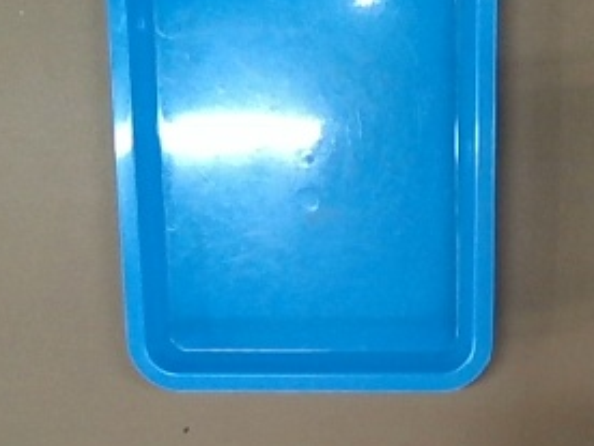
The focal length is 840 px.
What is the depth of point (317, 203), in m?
0.610
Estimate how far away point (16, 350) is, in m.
0.633
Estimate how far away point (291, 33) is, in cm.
58.9
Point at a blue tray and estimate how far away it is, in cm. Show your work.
Pixel: (304, 48)
Opposite edges: (117, 144), (493, 144)
Apparent size = 493 − 117 = 376 px
Real size ≈ 26.1 cm
Depth = focal length × real size / apparent size = 840 × 26.1 / 376 = 58.3 cm
